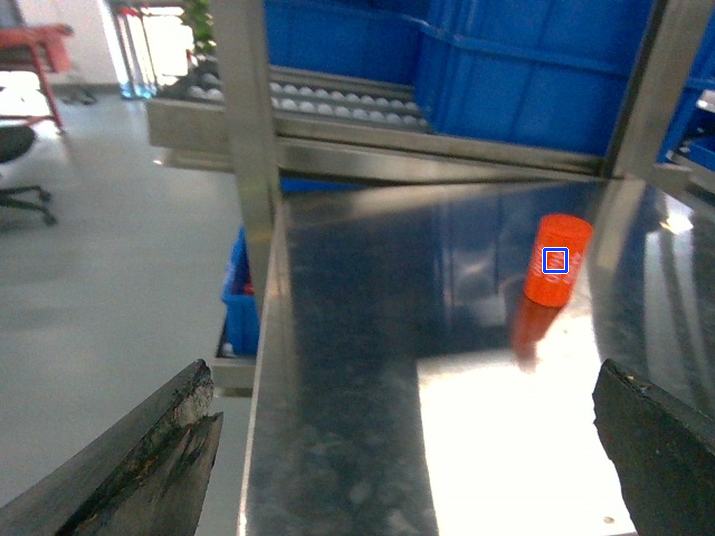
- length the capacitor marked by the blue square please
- I'd put the capacitor marked by the blue square at 0.094 metres.
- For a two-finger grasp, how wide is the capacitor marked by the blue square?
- Somewhere near 0.045 metres.
